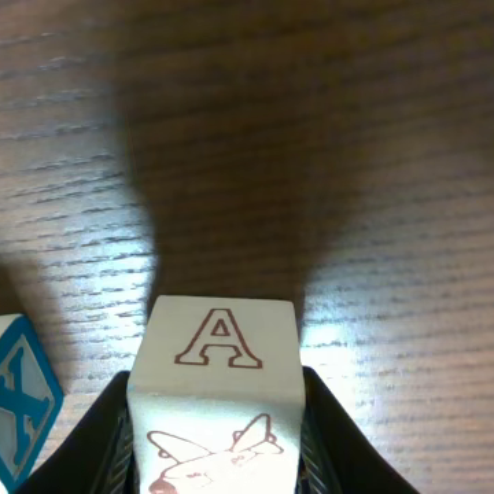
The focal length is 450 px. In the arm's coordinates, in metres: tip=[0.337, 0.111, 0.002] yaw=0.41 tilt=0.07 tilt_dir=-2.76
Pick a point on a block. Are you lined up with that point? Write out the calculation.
Block: pixel (216, 345)
Spot straight below the gripper: (207, 408)
Gap right in the image ≈ 0.002 m
Gap up in the image ≈ 0.019 m
Image right, in the arm's axes = (cos(yaw), sin(yaw)) = (cos(0.41), sin(0.41)) = (0.917, 0.399)
Image up, in the arm's axes = (-sin(yaw), cos(yaw)) = (-0.399, 0.917)
Move = gap right * image right + gap up * image up = 0.002 * (0.917, 0.399) + 0.019 * (-0.399, 0.917) = (-0.006, 0.018) m
New position = tip + move = (0.337, 0.111) + (-0.006, 0.018) = (0.331, 0.129) m
Distance to move = sqrt((-0.006)^2 + 0.018^2) = 0.019 m
Lined up (within 0.02 m)? 0.019 < 0.02, so yes
